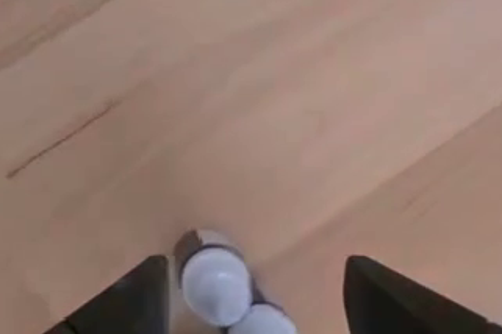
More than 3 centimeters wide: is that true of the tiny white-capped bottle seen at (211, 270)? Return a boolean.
false
